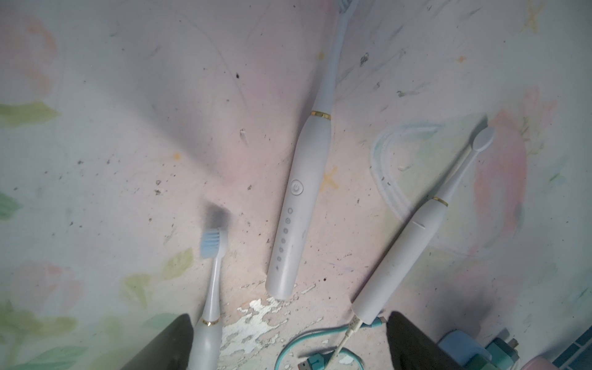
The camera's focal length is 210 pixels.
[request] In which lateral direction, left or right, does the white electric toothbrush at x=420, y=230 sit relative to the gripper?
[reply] right
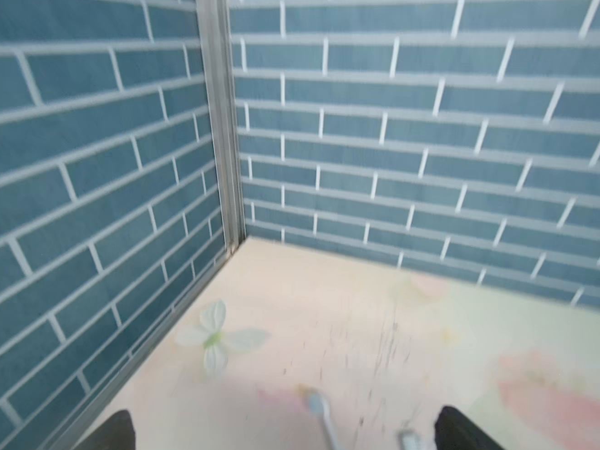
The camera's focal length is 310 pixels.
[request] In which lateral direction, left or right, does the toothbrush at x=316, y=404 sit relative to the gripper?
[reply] right
